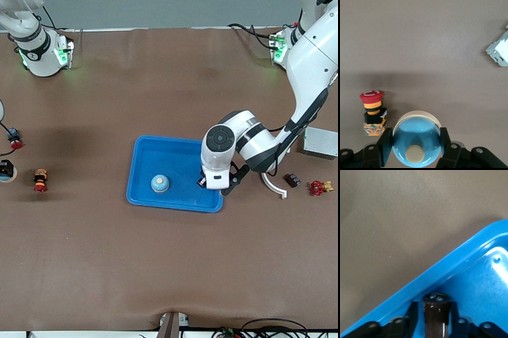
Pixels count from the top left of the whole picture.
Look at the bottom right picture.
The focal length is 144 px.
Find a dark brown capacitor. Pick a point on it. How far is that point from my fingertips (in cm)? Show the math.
Where the fingertips would meet: pixel (433, 314), depth ≈ 16.4 cm
Dark brown capacitor: pixel (435, 318), depth ≈ 13.6 cm
Ahead = object depth - fingertip depth = 13.6 - 16.4 = -2.8 cm
Right of the fingertips ≈ 0.4 cm
Down from the fingertips ≈ -0.7 cm
Distance = √(ahead² + right² + down²) = √((-2.8)² + 0.4² + (-0.7)²) = 2.9 cm
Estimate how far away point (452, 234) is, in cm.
15.6
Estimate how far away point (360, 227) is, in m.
0.163
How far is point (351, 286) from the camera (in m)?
0.174
